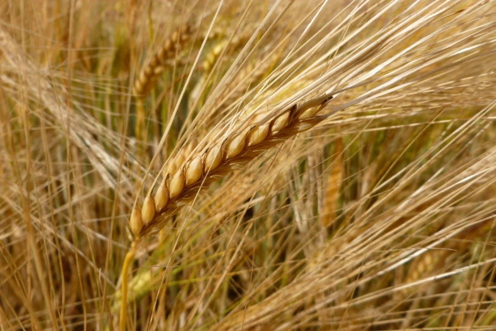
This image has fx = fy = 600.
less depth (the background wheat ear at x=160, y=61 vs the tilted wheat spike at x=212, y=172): the tilted wheat spike
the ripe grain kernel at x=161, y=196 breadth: 0.4 cm
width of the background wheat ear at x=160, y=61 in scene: 0.8 cm
